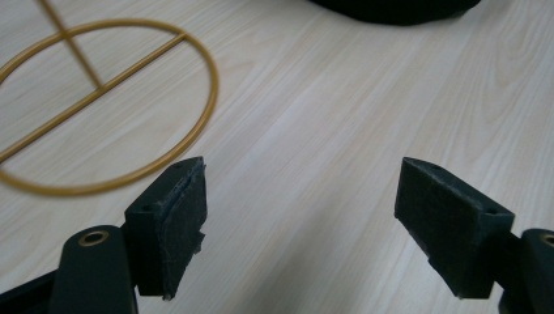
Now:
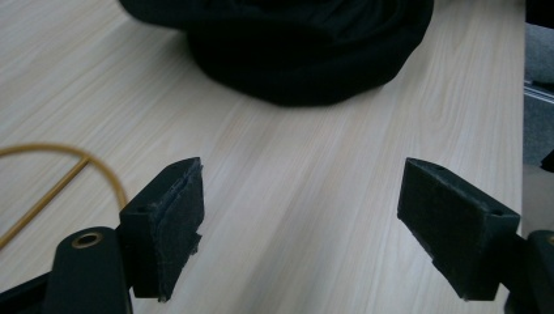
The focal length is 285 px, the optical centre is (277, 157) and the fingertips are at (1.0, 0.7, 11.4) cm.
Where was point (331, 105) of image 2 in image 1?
[406, 27]
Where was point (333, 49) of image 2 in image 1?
out of view
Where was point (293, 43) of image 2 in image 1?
out of view
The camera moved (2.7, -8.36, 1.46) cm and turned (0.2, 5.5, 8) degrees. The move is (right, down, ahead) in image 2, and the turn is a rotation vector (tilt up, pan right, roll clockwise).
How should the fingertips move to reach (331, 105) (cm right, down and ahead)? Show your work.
In image 1: (406, 27)
Lens distortion: small
Corrected for the turn = (406, 27) rotated by (-0.2, -5.5, -8) degrees = (356, 18)
Disparity in y = 18 - 105 = -87 px
Pixels from centre = 18 - 157 = -139 px
Depth = (focal length * move down - pixels from centre * move ahead) / disparity = (285 * (-8.36) - (-139) * 1.46) / (-87) = (-2382.6 - (-202.94)) / (-87) = -2179.66 / (-87) = 25.1 cm
Right of the camera = (x - centre x) * depth / focal length = (331 - 277) * 25.1 / 285 = 4.8 cm
Down from the camera = (y - centre y) * depth / focal length = (105 - 157) * 25.1 / 285 = -4.6 cm
From the fingertips = (right, down, depth) - fingertips = (4.8, -4.6, 25.1) - (1.0, 0.7, 11.4) = (3.8, -5.3, 13.7) cm
Is that point where the fingertips would close? no
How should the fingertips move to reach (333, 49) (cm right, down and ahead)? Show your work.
In image 1: out of view, so can't triangulate
Depth by eye ≈ 22.0 cm
Right of the camera = (x - centre x) * depth / focal length = (333 - 277) * 22.0 / 285 = 4.3 cm
Down from the camera = (y - centre y) * depth / focal length = (49 - 157) * 22.0 / 285 = -8.3 cm
From the fingertips = (right, down, depth) - fingertips = (4.3, -8.3, 22.0) - (1.0, 0.7, 11.4) = (3.3, -9.0, 10.6) cm
Is that point where the fingertips would close? no
